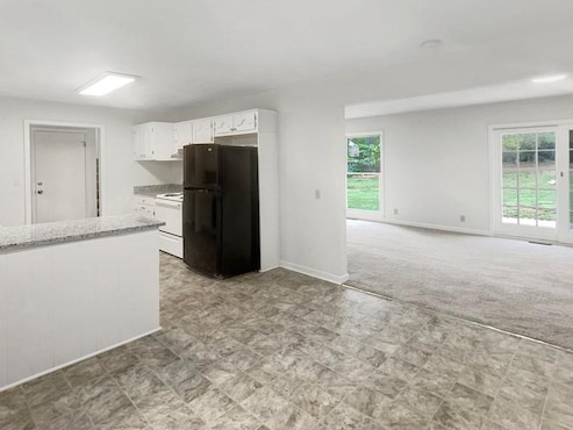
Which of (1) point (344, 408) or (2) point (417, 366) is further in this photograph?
(2) point (417, 366)

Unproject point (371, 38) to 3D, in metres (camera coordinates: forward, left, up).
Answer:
(2.92, -0.66, 1.37)

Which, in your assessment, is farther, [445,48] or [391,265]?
[391,265]

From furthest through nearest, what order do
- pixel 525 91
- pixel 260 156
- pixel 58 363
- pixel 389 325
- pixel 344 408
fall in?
1. pixel 525 91
2. pixel 260 156
3. pixel 389 325
4. pixel 58 363
5. pixel 344 408

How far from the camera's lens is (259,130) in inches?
179

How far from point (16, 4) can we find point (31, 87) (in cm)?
265

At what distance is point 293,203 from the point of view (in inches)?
185

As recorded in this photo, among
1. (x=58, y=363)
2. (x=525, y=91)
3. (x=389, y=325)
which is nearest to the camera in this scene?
(x=58, y=363)

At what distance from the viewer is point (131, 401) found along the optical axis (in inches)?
80.1

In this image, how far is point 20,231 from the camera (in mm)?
2435

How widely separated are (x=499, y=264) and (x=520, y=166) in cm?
249

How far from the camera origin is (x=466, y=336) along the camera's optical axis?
9.44 feet

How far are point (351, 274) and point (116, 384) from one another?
2.98 m

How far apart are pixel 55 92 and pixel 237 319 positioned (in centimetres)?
390

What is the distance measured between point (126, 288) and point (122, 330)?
330 mm

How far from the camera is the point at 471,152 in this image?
273 inches

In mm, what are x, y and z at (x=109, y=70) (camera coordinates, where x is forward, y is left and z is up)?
(3748, 1813, 1473)

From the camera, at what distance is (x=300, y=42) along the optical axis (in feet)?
9.82

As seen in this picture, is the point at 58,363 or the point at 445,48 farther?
the point at 445,48

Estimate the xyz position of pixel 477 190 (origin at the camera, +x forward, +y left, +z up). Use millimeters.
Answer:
(6884, -3573, 452)

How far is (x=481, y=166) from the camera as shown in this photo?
268 inches

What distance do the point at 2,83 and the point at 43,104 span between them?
1.10m

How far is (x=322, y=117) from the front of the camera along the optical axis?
4.24 m
